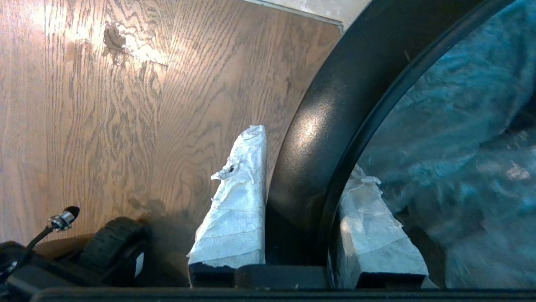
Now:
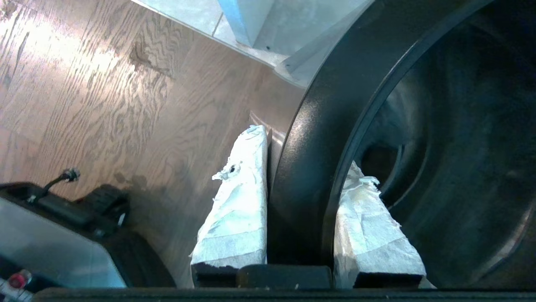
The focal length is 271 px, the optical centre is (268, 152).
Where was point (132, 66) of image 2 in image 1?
[110, 58]
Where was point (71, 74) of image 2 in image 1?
[49, 83]
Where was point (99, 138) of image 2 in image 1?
[100, 158]
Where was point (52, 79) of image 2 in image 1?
[33, 94]
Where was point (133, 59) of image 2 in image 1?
[109, 47]
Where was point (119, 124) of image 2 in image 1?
[116, 138]
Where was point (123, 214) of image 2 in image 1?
[140, 254]
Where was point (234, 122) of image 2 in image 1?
[259, 115]
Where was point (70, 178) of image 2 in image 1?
[61, 227]
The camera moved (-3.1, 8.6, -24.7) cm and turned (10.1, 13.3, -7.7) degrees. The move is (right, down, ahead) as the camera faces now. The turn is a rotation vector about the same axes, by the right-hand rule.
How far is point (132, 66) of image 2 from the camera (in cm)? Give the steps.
Match in image 1: (110, 58)
Lens distortion: small
Corrected for the turn = (110, 58) rotated by (-10.1, -13.3, 7.7) degrees = (37, 71)
Shift in x = 37 - 132 = -95 px
Pixels from centre = 37 - 268 = -231 px
Depth = (focal length * move right - pixels from centre * move ahead) / shift = (271 * (-3.1) - (-231) * (-24.7)) / (-95) = (-840.1 - 5705.7) / (-95) = -6545.8 / (-95) = 68.9 cm
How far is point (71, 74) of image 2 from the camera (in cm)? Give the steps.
Match in image 1: (49, 83)
Lens distortion: small
Corrected for the turn = (49, 83) rotated by (-10.1, -13.3, 7.7) degrees = (-55, 82)
Shift in x = -55 - 71 = -126 px
Pixels from centre = -55 - 268 = -323 px
Depth = (focal length * move right - pixels from centre * move ahead) / shift = (271 * (-3.1) - (-323) * (-24.7)) / (-126) = (-840.1 - 7978.1) / (-126) = -8818.2 / (-126) = 70.0 cm
